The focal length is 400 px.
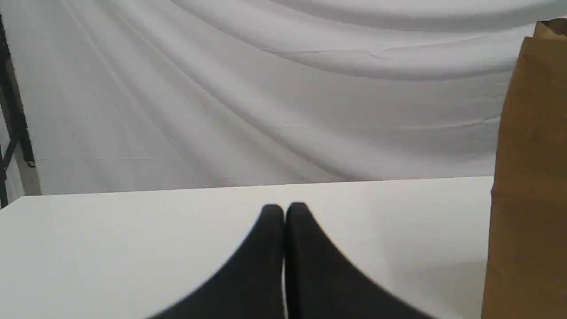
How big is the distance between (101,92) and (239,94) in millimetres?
399

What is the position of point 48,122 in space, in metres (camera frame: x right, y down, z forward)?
(-0.685, -0.041, 1.197)

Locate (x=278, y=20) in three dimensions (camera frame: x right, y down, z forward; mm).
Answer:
(0, -306, 1054)

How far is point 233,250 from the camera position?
52.7cm

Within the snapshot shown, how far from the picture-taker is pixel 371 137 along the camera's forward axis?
1.190 meters

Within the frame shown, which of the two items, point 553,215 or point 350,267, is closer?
point 350,267

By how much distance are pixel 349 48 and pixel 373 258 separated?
708 millimetres

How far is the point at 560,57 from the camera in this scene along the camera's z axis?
267 mm

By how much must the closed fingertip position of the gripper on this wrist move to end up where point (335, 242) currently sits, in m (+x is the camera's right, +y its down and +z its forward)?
(0.073, 0.110, 0.406)

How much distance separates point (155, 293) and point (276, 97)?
29.37 inches

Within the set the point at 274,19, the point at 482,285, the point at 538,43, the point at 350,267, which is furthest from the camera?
the point at 274,19

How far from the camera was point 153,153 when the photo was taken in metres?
1.205

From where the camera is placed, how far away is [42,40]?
1114 millimetres

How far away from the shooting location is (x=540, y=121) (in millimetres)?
287

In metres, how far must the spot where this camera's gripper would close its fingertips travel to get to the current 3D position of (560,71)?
0.249

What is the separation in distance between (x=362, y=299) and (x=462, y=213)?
56.8 centimetres

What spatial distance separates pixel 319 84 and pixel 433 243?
2.218 feet

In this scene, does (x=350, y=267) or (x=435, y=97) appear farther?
(x=435, y=97)

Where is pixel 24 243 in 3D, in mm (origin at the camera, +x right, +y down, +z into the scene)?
(-369, 156, 584)

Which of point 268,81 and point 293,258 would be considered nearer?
point 293,258

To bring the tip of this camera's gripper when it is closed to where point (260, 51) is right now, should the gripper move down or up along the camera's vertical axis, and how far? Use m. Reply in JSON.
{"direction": "up", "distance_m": 0.259}

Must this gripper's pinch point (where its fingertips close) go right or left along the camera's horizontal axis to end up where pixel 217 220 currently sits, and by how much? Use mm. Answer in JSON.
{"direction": "left", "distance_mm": 94}

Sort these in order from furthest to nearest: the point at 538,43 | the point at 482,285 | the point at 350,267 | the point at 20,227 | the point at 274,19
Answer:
the point at 274,19 → the point at 20,227 → the point at 482,285 → the point at 538,43 → the point at 350,267

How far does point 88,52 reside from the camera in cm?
111.5

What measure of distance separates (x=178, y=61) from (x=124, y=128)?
0.887 feet

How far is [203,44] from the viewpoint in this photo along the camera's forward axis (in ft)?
3.545

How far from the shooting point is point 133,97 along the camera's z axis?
1150 millimetres
